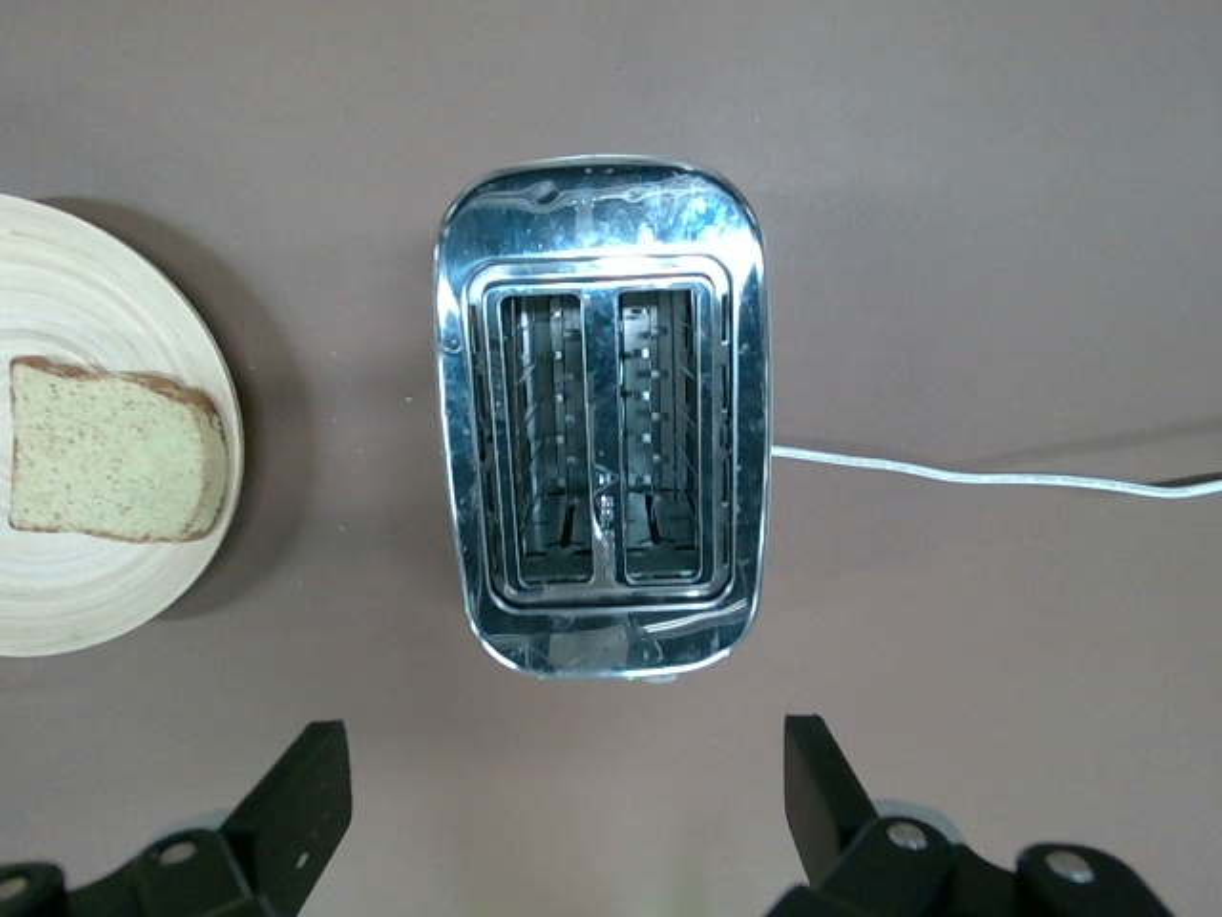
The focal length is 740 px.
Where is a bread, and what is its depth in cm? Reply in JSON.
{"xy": [115, 476], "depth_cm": 50.2}
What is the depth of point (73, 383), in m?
0.485
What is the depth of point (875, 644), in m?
0.568
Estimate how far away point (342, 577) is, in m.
0.550
